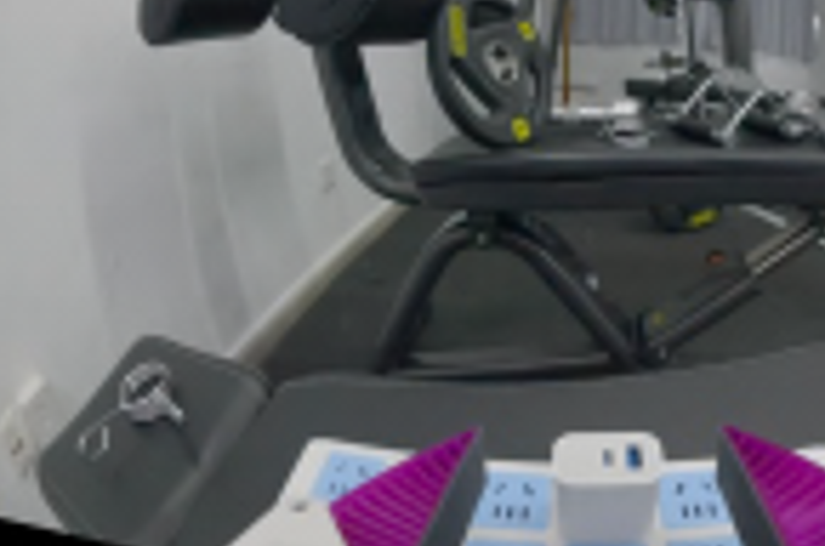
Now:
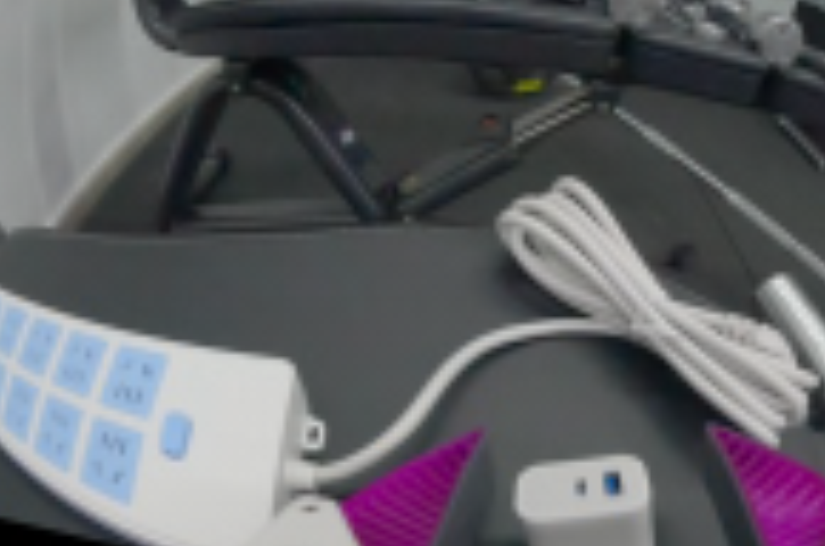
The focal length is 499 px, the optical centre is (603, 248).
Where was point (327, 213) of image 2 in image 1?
[567, 353]
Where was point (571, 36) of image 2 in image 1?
[809, 173]
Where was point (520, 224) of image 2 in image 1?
out of view
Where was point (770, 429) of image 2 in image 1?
out of view
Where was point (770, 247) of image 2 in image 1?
out of view
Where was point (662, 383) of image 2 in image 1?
out of view
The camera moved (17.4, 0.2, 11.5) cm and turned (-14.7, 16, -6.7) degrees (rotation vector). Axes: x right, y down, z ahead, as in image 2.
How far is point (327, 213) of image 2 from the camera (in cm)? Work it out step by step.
Match in image 1: (567, 353)
Lens distortion: too large to triangulate
Estimated depth ≈ 87.5 cm
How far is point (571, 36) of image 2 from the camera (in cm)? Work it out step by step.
Match in image 1: (809, 173)
Lens distortion: too large to triangulate
Estimated depth ≈ 59.9 cm
